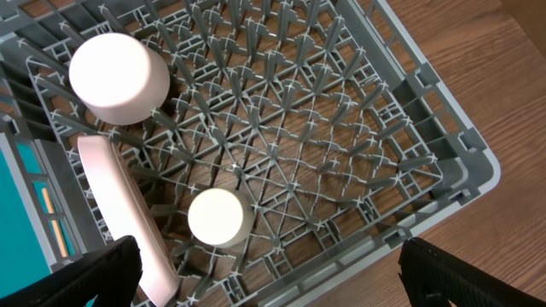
Question: Is the grey dish rack at (319, 105) to the gripper's left or to its right?
(A) right (B) left
Answer: (A)

Question: how far away is the grey dish rack at (319, 105) from the camera in this shot
(A) 20.6 cm (B) 42.3 cm
Answer: (B)

